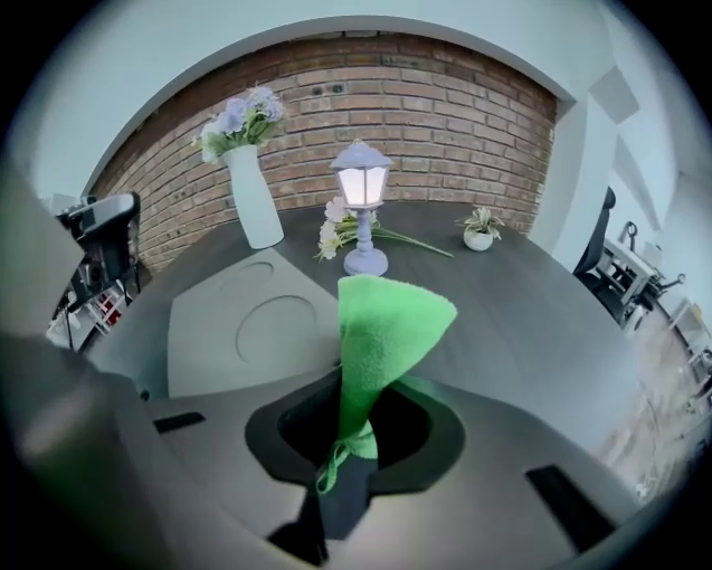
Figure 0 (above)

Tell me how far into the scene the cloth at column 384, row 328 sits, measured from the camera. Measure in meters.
0.087
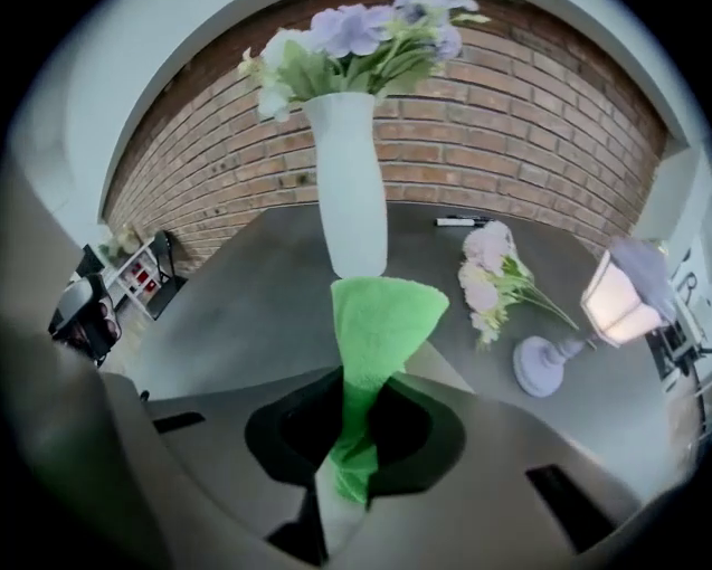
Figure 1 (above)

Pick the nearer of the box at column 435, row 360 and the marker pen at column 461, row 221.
box
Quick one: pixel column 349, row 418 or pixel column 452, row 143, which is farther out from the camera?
pixel column 452, row 143
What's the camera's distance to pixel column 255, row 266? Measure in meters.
0.329
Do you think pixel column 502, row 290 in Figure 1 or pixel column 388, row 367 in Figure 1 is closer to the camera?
pixel column 388, row 367 in Figure 1
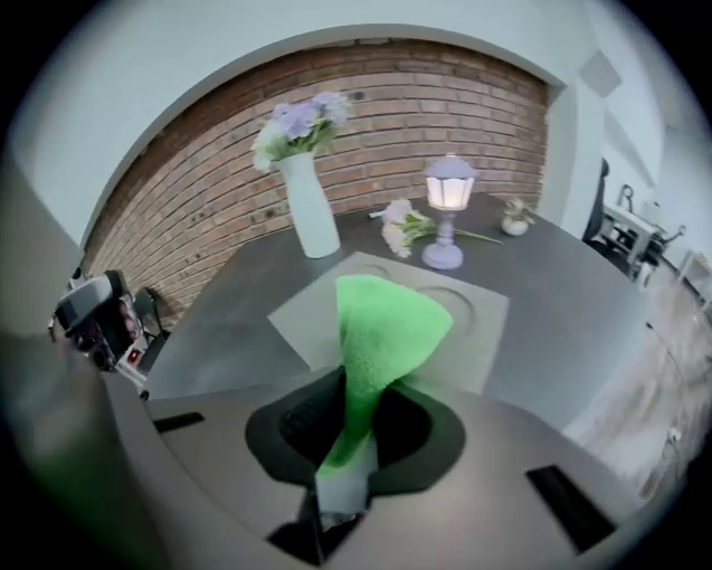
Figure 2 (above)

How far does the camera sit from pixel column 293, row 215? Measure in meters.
0.362
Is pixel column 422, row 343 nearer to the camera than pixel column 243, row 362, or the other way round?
pixel column 422, row 343
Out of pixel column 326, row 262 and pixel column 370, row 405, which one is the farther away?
pixel column 326, row 262
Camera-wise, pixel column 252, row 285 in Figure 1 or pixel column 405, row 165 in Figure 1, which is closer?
pixel column 252, row 285 in Figure 1
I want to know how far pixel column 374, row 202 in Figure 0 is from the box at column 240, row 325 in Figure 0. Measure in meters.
0.206
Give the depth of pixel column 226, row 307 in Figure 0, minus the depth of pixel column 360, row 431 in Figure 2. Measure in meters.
0.074
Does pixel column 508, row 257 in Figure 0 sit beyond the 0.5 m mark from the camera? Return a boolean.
false
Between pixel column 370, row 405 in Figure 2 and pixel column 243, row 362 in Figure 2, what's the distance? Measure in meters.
0.234
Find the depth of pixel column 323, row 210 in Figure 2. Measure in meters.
0.364
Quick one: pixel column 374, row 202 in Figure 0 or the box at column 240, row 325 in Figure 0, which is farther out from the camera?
pixel column 374, row 202 in Figure 0
